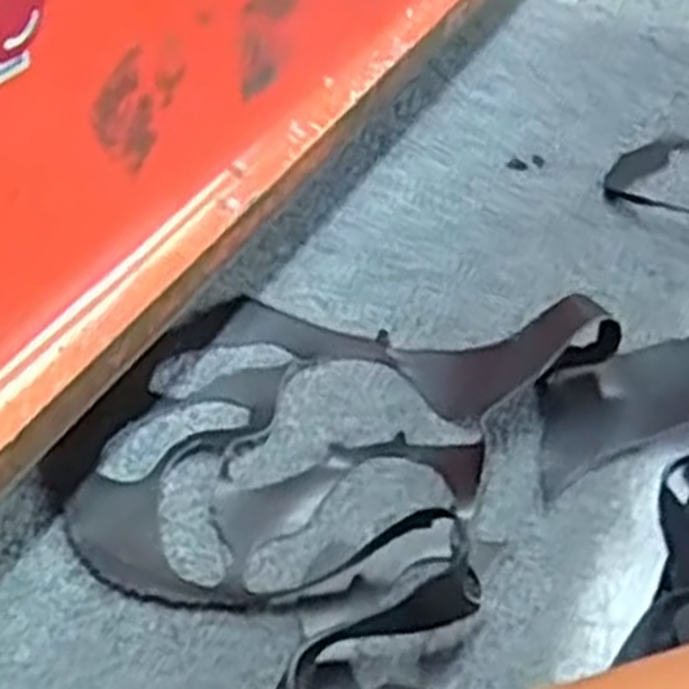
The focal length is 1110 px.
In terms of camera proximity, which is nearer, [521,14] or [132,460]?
[132,460]

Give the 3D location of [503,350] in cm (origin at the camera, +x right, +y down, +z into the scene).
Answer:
(8.1, 0.3, 56.9)

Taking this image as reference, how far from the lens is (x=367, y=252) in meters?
0.65

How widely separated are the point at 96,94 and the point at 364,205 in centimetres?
26.4

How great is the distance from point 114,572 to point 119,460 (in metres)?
0.06

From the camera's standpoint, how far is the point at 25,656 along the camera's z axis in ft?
1.47

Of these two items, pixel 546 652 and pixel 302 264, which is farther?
pixel 302 264

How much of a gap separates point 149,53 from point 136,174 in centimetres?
5.5

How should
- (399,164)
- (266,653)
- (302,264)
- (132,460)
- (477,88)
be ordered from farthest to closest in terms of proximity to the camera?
(477,88), (399,164), (302,264), (132,460), (266,653)

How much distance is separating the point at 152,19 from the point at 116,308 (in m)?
0.13

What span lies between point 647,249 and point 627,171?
0.09 metres

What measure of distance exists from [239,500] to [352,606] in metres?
0.07

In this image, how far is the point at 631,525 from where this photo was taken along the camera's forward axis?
502 mm

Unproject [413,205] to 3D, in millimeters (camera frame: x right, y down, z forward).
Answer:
(43, -87, 691)

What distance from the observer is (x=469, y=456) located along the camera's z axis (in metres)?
0.52

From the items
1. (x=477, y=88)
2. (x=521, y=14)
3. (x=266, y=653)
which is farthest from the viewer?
(x=521, y=14)

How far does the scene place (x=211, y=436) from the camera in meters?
0.53

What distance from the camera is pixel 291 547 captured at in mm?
490

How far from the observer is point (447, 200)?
69.6 cm

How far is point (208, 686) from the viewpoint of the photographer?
1.445 feet

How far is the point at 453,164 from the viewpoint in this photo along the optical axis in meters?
0.73

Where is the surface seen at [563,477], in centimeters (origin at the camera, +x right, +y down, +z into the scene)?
(10.2, 6.1, 52.2)
